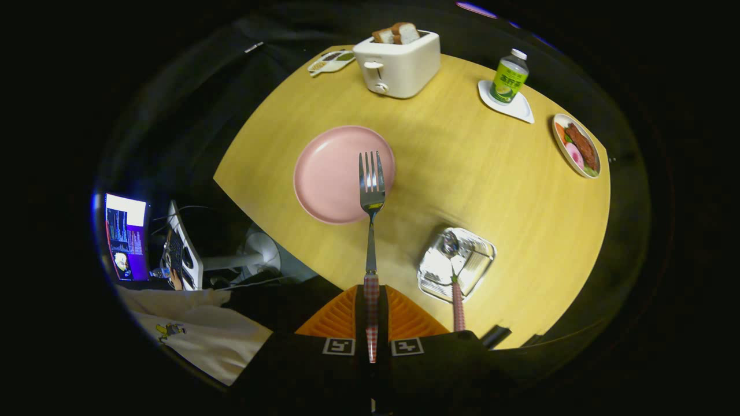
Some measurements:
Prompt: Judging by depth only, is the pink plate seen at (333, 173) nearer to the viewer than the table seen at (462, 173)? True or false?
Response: False.

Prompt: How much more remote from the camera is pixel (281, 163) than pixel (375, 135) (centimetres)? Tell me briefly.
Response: Roughly 6.6 cm.

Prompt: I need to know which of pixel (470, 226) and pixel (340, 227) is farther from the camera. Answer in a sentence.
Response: It would be pixel (340, 227).

